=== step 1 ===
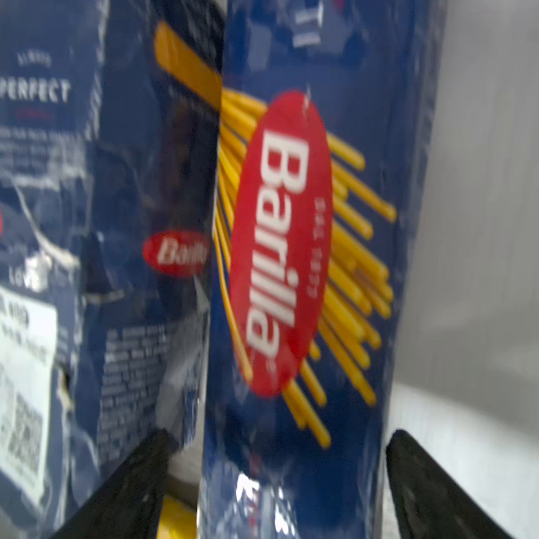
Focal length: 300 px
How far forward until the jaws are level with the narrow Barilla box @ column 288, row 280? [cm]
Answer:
The forward offset of the narrow Barilla box @ column 288, row 280 from the gripper's fingertips along the gripper's axis is 1.7 cm.
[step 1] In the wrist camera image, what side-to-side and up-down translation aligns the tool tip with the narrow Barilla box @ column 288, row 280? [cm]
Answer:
To face the narrow Barilla box @ column 288, row 280 head-on, the hand should translate 0.3 cm to the right and 4.5 cm up.
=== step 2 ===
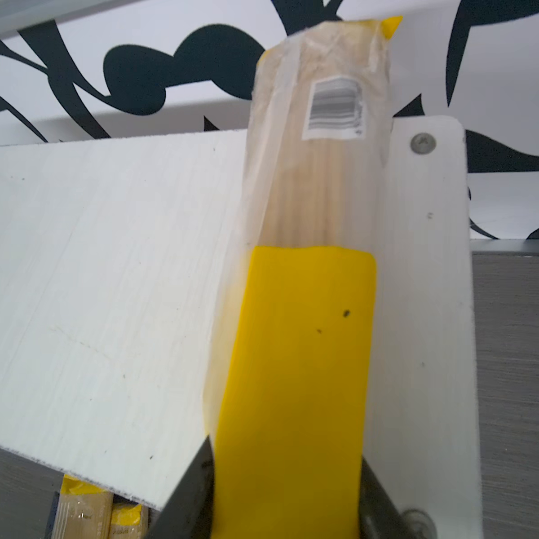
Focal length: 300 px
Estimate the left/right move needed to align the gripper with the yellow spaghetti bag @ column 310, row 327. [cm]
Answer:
For the fingers to line up with the yellow spaghetti bag @ column 310, row 327, the hand should shift 0.9 cm to the right.
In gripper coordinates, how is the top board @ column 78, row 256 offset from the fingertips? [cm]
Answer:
The move that takes the tool tip to the top board @ column 78, row 256, in its own frame, is 12.9 cm to the left, 0.7 cm up and 12.0 cm forward.
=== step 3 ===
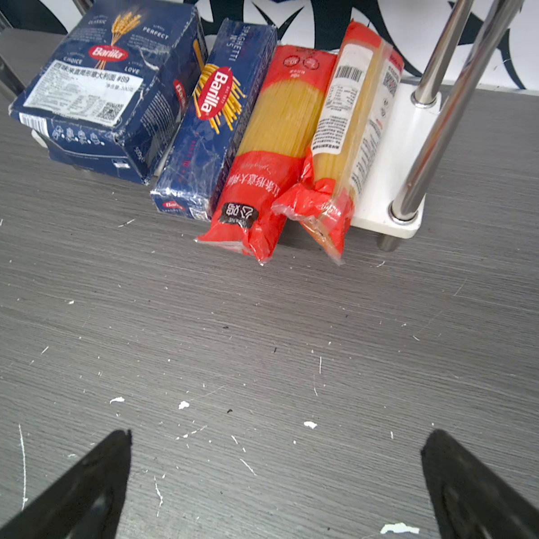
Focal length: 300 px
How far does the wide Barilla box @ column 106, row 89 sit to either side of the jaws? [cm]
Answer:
I need to move sideways to line up with the wide Barilla box @ column 106, row 89, and the move is 18.0 cm to the left.
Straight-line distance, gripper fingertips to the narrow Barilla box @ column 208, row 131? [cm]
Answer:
The gap between the jaw tips and the narrow Barilla box @ column 208, row 131 is about 30.5 cm.
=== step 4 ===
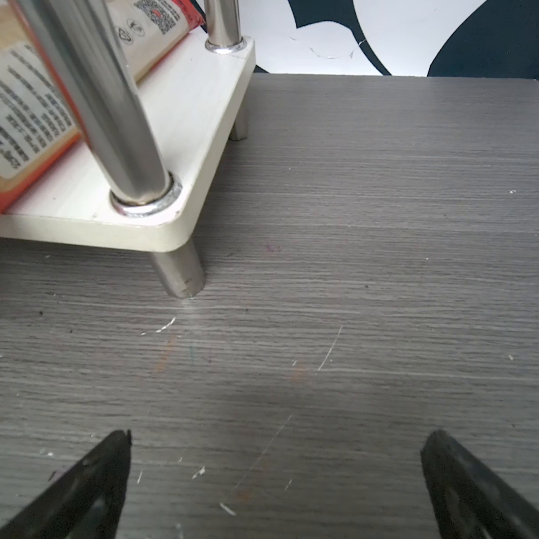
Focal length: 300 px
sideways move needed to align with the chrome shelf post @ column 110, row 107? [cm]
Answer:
The left/right gap between the gripper fingers and the chrome shelf post @ column 110, row 107 measures 5.4 cm to the left.
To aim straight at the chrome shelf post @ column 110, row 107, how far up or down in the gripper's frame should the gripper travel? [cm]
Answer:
From the hand camera's perspective, the chrome shelf post @ column 110, row 107 is offset from the gripper centerline by 8.8 cm up.
